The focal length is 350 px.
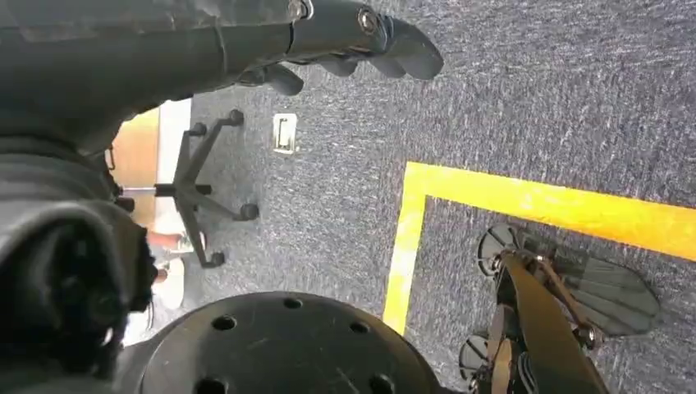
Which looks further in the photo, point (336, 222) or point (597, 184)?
point (336, 222)

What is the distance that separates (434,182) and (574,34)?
27.4 cm

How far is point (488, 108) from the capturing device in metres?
0.520

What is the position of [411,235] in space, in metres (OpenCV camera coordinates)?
(0.100, 0.063, 0.614)

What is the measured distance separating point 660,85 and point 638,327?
27.9cm

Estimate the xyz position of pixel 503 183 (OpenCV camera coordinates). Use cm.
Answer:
(21.6, -2.2, 50.7)

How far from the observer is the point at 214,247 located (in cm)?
108.5

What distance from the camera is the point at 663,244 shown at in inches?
15.42

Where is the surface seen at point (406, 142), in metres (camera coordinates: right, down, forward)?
(0.092, -0.099, 0.617)

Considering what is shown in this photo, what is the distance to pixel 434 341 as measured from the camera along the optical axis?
1.922 ft

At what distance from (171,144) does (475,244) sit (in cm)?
119.6

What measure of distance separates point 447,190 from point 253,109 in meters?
0.602

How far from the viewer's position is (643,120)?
0.402 metres

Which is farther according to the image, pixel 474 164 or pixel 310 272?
pixel 310 272

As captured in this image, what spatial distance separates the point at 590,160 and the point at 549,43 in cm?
16.5

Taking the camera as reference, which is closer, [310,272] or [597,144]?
[597,144]

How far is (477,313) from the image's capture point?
538 mm

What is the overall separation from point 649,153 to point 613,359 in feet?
0.820

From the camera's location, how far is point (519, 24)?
48.9cm

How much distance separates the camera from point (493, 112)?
20.29 inches

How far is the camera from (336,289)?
2.422ft
